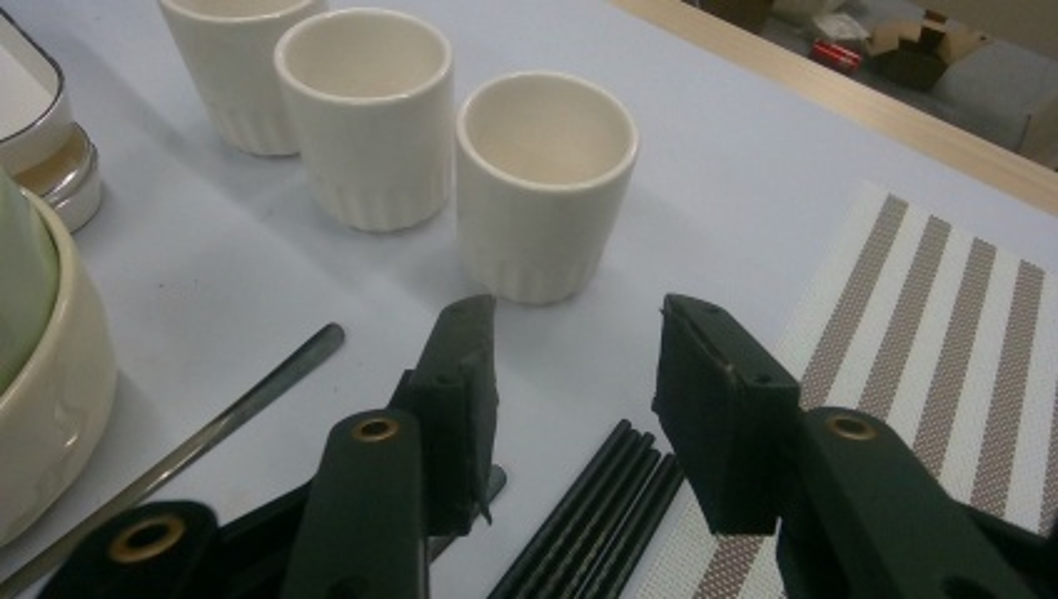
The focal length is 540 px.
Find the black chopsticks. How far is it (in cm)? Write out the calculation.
Position in the image: (600, 512)
Edges: (558, 507), (635, 566)
Apparent span = sqrt((635 - 558)**2 + (566 - 507)**2) = 97 px
Real span ~ 2.9 cm
Depth = focal length * real span / apparent span = 540 * 2.9 / 97 = 16.1 cm
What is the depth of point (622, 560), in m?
0.17
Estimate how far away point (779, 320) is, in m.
0.23
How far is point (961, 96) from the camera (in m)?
1.68
